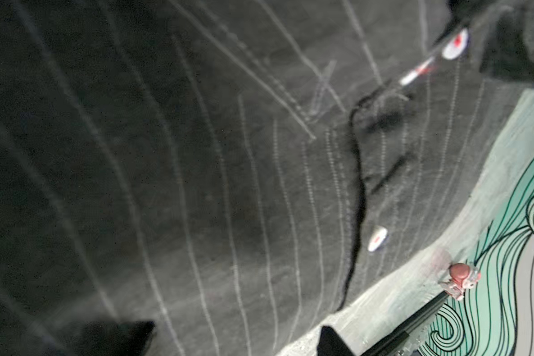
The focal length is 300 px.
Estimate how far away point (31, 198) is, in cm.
5.8
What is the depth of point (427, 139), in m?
0.131
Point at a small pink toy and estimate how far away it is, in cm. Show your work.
Position in the image: (464, 274)
Edges: (448, 293), (471, 265)
Span in the image = √((471 − 448)² + (293 − 265)²) = 36 px
Real span ≈ 5.7 cm
Depth = focal length × real span ÷ span in the image = 300 × 5.7 ÷ 36 = 47.5 cm
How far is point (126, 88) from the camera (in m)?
0.057
